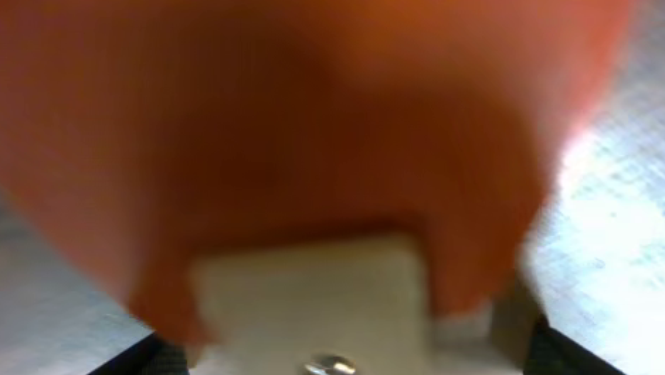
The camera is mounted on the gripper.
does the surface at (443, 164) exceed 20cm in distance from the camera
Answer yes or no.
No
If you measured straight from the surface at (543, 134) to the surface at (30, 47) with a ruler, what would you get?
8.2cm
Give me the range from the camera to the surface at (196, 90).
7.3cm
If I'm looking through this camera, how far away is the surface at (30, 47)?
7.2cm
